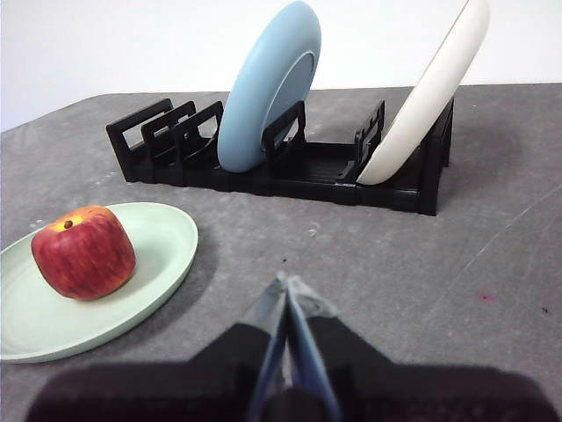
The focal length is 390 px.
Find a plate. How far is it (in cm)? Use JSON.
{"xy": [162, 242], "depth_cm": 39.1}
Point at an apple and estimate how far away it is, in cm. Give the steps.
Location: (84, 251)
Edges: (63, 215), (106, 295)
Apparent size = √((106 - 63)² + (295 - 215)²) = 91 px
Real size ≈ 7.6 cm
Depth = focal length × real size / apparent size = 390 × 7.6 / 91 = 32.6 cm
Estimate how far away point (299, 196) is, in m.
0.436
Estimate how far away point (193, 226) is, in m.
0.372
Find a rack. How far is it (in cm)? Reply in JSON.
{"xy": [299, 172], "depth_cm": 48.0}
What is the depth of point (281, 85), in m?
0.383
